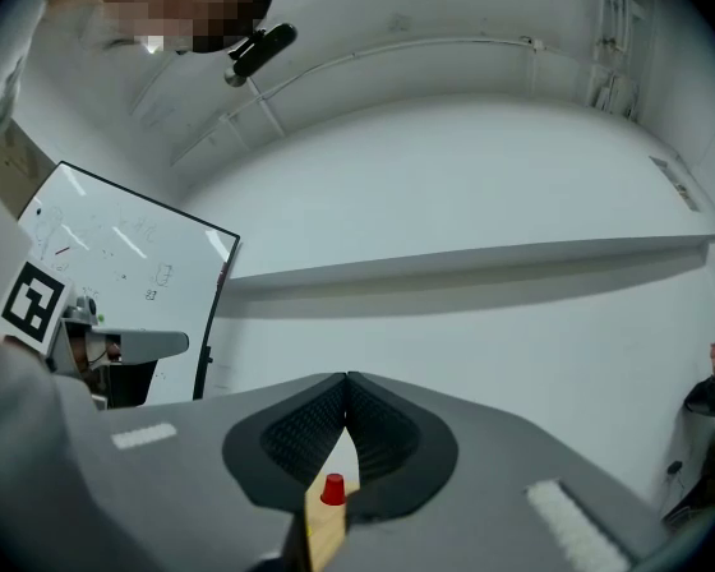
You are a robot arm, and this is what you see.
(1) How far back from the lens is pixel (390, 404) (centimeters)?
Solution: around 7.4 centimeters
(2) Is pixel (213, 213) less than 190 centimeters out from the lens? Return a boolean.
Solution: true
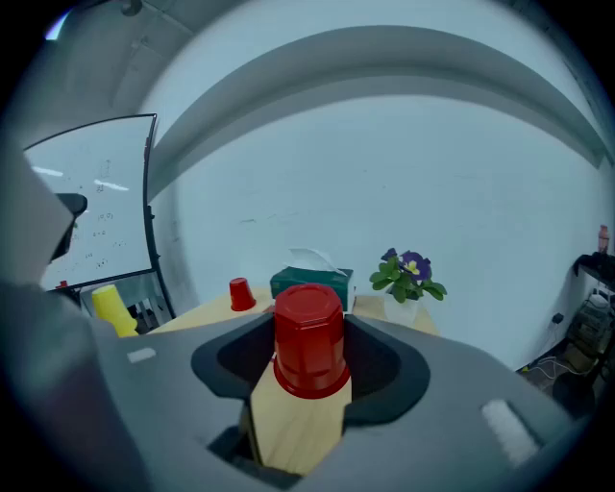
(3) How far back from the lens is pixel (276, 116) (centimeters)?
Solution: around 40.3 centimeters
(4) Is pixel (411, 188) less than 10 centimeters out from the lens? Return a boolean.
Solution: false
